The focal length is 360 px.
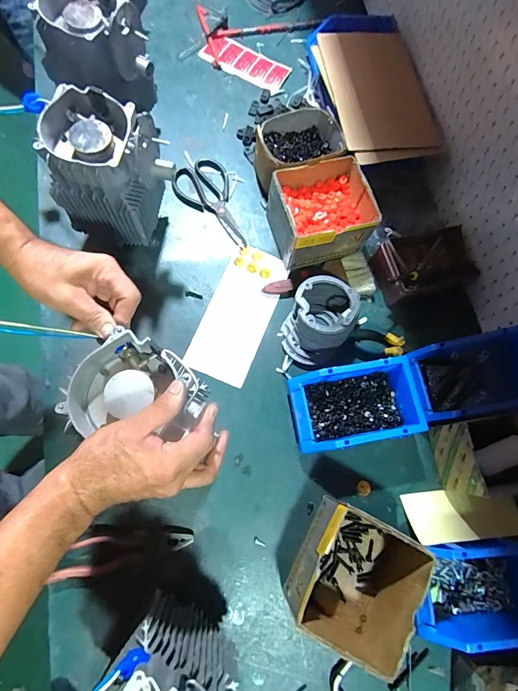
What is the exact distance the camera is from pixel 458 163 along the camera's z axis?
25.45 inches

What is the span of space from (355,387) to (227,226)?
0.369 m

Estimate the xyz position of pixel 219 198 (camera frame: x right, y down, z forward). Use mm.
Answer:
(-74, -277, 677)

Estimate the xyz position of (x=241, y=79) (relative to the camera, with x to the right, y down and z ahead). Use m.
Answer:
(-0.037, -0.566, 0.762)

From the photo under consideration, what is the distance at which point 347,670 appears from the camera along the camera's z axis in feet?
1.578

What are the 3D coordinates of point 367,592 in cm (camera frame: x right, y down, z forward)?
(15.8, 35.9, 52.0)

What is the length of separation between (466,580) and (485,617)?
4.8 centimetres

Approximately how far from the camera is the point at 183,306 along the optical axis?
2.017ft

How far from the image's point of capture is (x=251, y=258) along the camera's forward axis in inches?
25.51

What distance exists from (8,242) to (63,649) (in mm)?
509

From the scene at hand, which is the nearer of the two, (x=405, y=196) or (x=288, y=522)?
(x=288, y=522)

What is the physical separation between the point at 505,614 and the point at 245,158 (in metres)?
0.873

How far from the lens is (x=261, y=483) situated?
1.799ft

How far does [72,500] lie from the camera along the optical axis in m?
0.294

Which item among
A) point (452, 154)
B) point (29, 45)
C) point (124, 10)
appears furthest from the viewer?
point (29, 45)

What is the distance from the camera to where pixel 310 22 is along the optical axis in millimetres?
820

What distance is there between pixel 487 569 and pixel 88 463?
0.591m

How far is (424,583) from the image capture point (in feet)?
1.463

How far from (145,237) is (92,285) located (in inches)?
8.30

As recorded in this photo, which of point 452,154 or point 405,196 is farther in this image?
point 405,196

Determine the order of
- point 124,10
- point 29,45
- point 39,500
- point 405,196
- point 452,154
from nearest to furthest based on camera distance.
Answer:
point 39,500, point 124,10, point 452,154, point 405,196, point 29,45

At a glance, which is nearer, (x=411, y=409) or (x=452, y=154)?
(x=411, y=409)

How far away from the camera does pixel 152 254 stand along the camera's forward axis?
2.074ft
